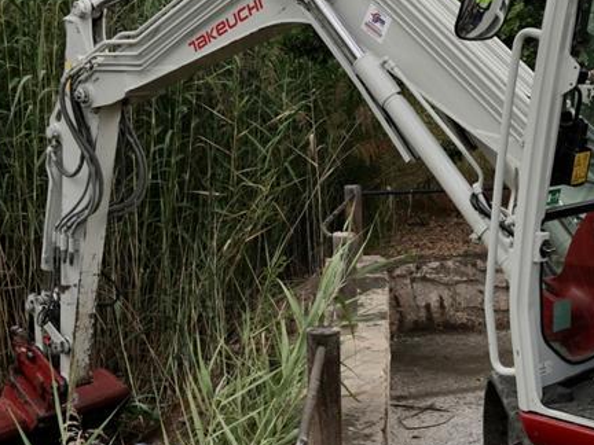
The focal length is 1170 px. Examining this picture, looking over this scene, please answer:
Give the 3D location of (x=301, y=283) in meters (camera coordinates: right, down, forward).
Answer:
(0.04, 0.39, 7.45)

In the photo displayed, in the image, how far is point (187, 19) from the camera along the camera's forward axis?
5.18 meters

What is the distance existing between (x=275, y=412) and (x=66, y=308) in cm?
179

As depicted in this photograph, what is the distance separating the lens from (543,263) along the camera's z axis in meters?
3.36

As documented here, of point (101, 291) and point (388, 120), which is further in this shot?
point (101, 291)

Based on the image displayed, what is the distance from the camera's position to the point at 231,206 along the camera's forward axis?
7059mm

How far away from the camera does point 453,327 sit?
7985mm

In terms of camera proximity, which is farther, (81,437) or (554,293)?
(81,437)

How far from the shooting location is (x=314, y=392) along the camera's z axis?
11.9 feet

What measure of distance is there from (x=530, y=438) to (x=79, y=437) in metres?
2.42

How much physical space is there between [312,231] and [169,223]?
1447 millimetres

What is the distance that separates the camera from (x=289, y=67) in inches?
313

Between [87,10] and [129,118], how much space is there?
53 cm

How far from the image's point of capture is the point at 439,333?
7973 mm

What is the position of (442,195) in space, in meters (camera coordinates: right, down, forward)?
(1.13, -0.21, 9.13)

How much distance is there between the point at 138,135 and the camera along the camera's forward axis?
22.6 ft

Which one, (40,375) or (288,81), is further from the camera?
(288,81)

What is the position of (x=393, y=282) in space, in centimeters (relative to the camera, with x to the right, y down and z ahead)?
(65, 40, 787)

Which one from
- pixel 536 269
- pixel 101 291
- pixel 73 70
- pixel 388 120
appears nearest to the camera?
pixel 536 269

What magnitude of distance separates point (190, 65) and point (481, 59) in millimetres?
1557

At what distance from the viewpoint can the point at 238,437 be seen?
4448mm

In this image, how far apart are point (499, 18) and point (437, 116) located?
3.59 ft

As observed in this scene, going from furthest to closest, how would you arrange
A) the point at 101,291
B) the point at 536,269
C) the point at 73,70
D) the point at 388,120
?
the point at 101,291 > the point at 73,70 > the point at 388,120 > the point at 536,269
